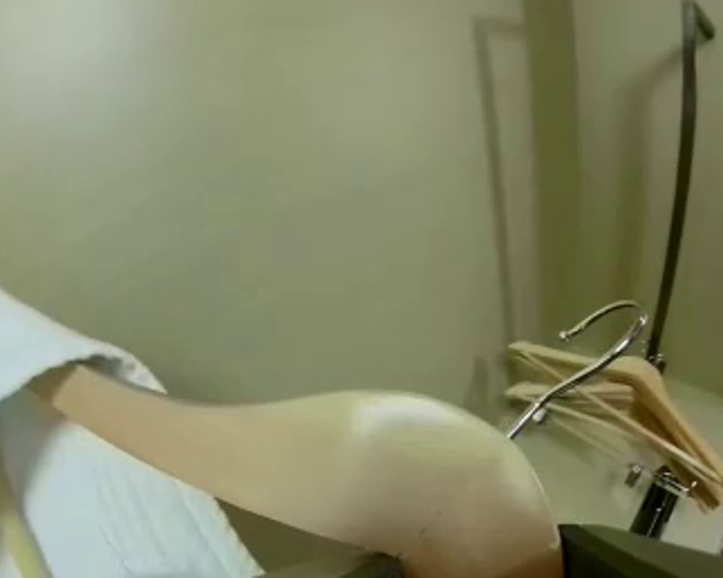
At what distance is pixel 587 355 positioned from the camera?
0.83m

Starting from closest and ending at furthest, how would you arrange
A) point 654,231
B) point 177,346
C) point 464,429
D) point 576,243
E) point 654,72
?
1. point 464,429
2. point 177,346
3. point 654,72
4. point 654,231
5. point 576,243

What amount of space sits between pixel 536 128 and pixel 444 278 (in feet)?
1.11

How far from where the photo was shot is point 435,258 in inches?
19.74

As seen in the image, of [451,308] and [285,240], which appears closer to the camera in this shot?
[285,240]

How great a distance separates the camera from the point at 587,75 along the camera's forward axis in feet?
1.89

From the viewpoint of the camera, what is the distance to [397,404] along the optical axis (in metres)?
0.09

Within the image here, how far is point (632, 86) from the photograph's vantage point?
506 mm

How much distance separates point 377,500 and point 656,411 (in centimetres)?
59.6

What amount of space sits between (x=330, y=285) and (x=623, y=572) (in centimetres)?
39.7

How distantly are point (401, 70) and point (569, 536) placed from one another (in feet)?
1.57

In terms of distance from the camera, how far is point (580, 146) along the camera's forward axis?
25.72 inches

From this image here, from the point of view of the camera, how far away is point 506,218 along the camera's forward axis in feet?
1.88

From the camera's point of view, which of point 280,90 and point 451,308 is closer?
point 280,90

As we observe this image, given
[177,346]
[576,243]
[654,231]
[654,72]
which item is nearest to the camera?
[177,346]

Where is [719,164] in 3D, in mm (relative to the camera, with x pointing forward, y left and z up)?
(406, -624, 287)

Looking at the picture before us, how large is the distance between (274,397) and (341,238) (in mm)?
202

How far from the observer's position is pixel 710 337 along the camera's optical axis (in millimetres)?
500

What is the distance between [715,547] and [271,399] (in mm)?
793

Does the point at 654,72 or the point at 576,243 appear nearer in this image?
the point at 654,72

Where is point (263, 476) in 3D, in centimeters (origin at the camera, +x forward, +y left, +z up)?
(8.9, 3.0, -5.0)

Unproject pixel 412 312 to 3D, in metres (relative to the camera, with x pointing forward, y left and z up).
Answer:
(0.500, -0.074, -0.033)

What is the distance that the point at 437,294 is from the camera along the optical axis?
0.52m
